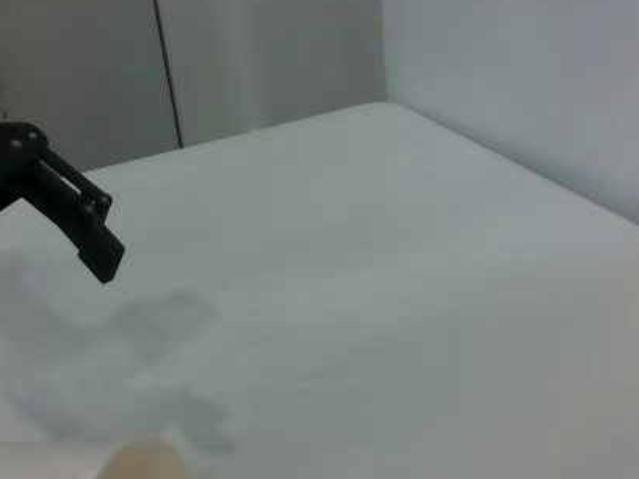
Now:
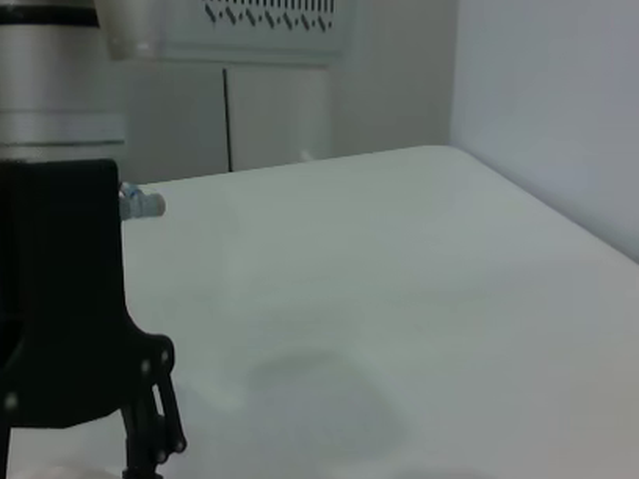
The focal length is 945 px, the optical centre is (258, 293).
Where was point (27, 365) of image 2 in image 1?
moved
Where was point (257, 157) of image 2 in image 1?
[204, 132]
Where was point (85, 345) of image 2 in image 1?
moved
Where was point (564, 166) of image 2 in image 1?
[495, 108]
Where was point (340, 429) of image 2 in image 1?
[300, 380]
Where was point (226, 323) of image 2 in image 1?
[182, 293]
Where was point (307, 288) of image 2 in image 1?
[259, 252]
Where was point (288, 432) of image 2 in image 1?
[251, 388]
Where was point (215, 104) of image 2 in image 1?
[157, 85]
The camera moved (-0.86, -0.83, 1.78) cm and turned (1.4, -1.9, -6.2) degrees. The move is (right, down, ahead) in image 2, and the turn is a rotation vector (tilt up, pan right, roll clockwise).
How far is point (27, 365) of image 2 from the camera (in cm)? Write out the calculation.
Same point in image 1: it moved, so can't triangulate
Estimated depth ≈ 30.1 cm
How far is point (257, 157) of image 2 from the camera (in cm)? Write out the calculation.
Same point in image 1: (204, 132)
Lens distortion: small
With the camera's turn undone = (204, 132) rotated by (-1.4, 1.9, 6.2) degrees = (252, 153)
Shift in x = 252 - 257 = -5 px, too small to triangulate
Estimated depth ≈ 182.4 cm
